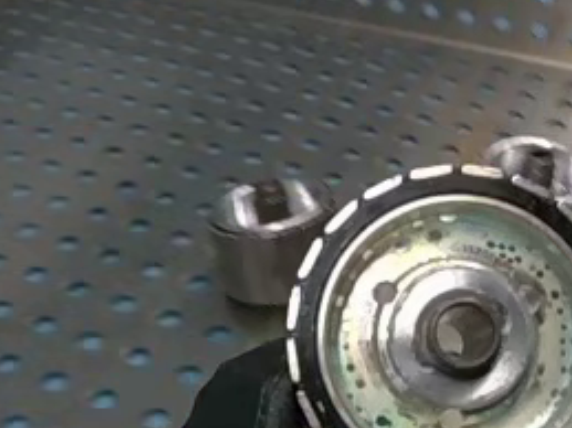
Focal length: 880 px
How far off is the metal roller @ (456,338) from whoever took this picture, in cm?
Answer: 9 cm.
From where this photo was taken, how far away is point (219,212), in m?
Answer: 0.24 m.
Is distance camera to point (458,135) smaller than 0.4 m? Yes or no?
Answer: Yes.
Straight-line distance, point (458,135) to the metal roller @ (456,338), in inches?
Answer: 8 in.
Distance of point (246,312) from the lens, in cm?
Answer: 23 cm.
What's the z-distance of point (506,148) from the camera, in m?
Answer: 0.26 m.
